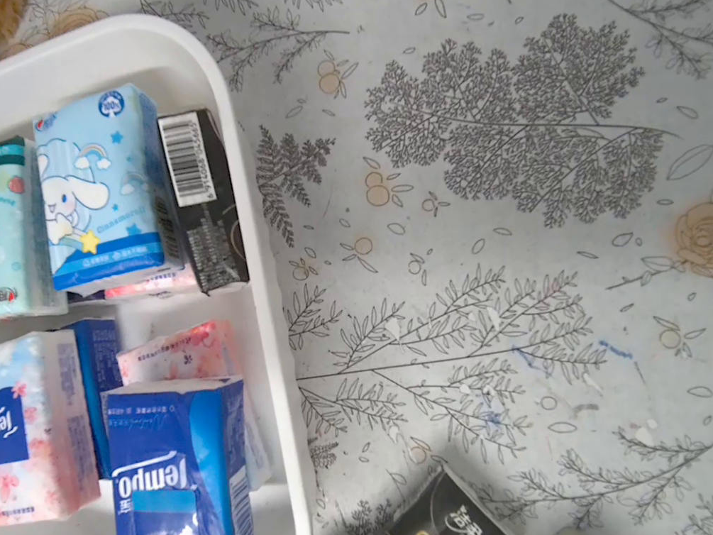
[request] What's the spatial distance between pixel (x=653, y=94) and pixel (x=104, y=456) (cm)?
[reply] 29.1 centimetres
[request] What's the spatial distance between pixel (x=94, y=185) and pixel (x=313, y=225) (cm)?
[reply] 10.2 centimetres
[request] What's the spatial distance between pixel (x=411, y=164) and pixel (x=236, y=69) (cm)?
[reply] 10.5 centimetres
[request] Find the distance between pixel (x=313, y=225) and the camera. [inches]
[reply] 9.5 inches
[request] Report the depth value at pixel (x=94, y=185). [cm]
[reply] 18.7 centimetres
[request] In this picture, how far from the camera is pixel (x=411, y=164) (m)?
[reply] 0.239 metres
